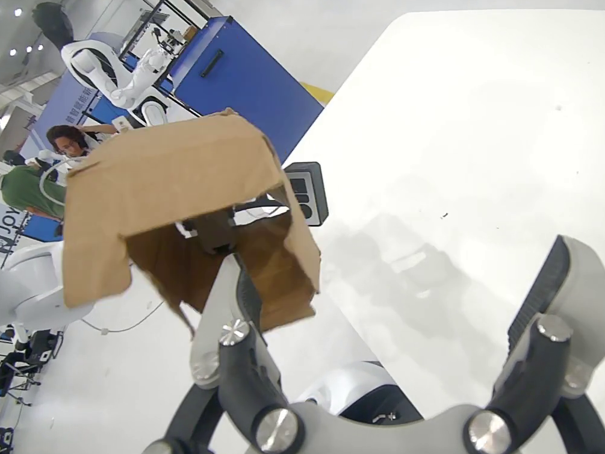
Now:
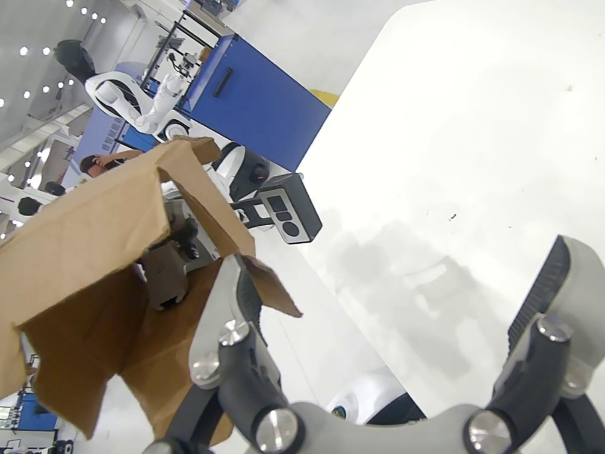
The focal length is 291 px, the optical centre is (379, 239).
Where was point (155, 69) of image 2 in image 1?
[134, 43]
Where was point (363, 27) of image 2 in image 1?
[356, 27]
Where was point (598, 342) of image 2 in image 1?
on the gripper
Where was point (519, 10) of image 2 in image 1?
[517, 30]
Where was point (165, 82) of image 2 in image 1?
[147, 57]
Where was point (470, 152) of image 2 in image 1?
[464, 156]
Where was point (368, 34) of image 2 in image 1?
[360, 34]
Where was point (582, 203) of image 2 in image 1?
[563, 210]
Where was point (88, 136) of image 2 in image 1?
[53, 106]
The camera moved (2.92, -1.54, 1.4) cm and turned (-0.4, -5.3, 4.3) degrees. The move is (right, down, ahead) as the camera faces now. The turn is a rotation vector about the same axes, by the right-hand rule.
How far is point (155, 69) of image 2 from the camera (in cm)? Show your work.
Match in image 1: (134, 43)
Lens distortion: too large to triangulate
Depth by eye ≈ 303.5 cm
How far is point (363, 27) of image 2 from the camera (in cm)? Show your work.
Match in image 1: (356, 27)
Lens distortion: too large to triangulate
Depth by eye ≈ 244.7 cm
